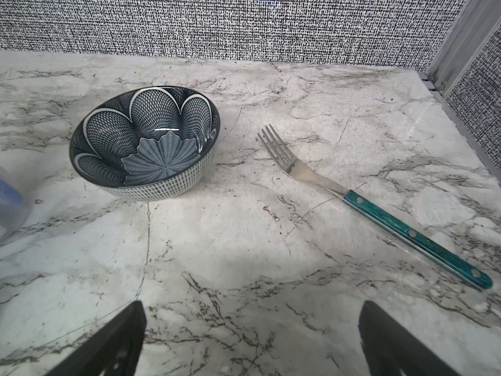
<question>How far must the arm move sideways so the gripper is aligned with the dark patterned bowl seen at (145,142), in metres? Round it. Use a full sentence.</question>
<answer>The left/right gap between the gripper fingers and the dark patterned bowl seen at (145,142) measures 0.11 metres to the left.</answer>
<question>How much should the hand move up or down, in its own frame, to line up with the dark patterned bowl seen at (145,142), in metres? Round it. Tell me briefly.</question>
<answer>The gripper should go 0.03 metres up.</answer>
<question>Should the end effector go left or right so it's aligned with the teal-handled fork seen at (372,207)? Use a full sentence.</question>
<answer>The lateral correction needed for the teal-handled fork seen at (372,207) is to the right.</answer>
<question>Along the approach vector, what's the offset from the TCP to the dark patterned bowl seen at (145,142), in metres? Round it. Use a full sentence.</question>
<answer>In the gripper's forward direction, the gap from the tips to the dark patterned bowl seen at (145,142) measures 0.15 metres.</answer>
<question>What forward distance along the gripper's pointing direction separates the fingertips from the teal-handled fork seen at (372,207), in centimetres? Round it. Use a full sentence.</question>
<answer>The gripper's remaining advance to be level with the teal-handled fork seen at (372,207) is 11 centimetres.</answer>
